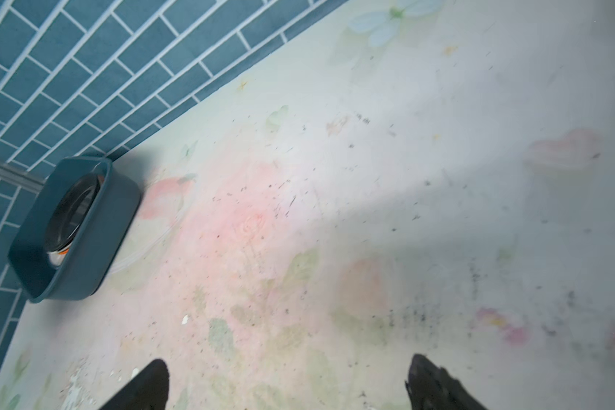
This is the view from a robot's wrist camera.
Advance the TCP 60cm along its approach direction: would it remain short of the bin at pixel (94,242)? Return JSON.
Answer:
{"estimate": false}
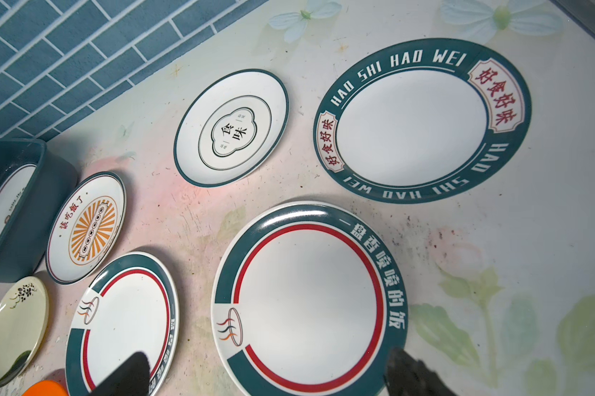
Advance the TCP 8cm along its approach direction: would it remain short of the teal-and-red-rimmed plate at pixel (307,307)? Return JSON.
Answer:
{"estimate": true}
